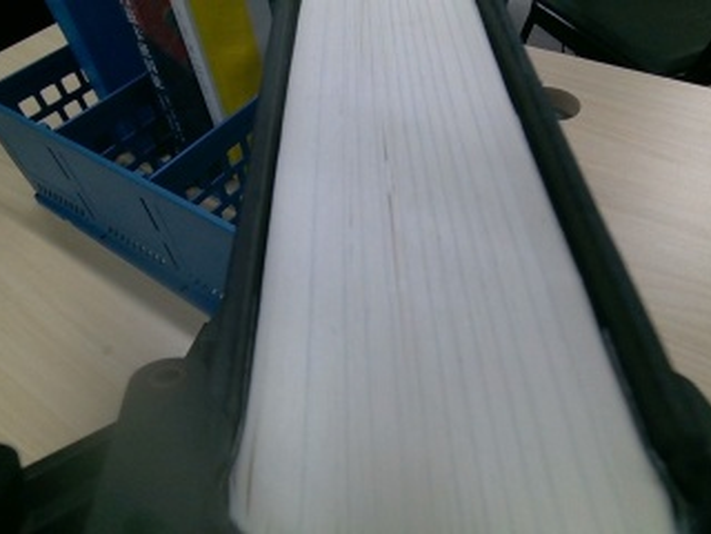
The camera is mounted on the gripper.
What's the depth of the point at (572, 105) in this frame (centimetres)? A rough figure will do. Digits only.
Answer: 42
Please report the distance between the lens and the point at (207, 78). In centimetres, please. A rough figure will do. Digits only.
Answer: 30
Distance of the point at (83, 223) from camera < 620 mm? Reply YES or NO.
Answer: YES.
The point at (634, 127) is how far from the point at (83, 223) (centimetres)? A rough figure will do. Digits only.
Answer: 43
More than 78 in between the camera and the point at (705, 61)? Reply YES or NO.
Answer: NO.
